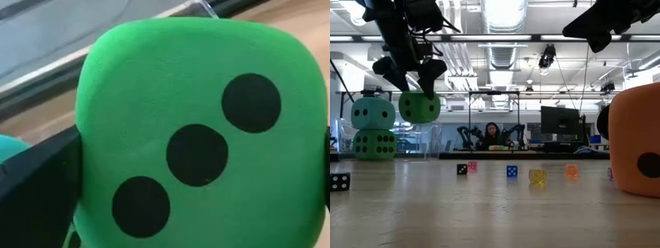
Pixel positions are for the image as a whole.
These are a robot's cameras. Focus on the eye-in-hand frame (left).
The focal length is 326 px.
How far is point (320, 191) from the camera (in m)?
0.09
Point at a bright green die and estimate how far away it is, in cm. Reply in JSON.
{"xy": [200, 135], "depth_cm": 9.2}
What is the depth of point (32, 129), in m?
0.32
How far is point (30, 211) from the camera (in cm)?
6.9
